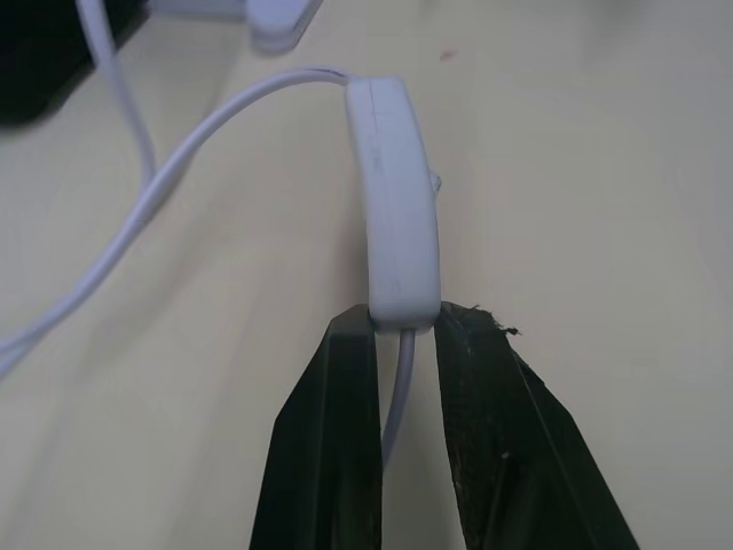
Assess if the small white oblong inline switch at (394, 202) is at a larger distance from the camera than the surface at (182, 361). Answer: no
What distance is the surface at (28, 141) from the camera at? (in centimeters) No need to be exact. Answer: around 22 cm
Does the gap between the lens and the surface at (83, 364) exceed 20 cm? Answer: no
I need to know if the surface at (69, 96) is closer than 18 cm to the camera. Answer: no
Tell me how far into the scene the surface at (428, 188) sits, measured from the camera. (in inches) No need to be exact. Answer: around 3 in
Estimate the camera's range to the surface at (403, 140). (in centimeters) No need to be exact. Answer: around 9 cm
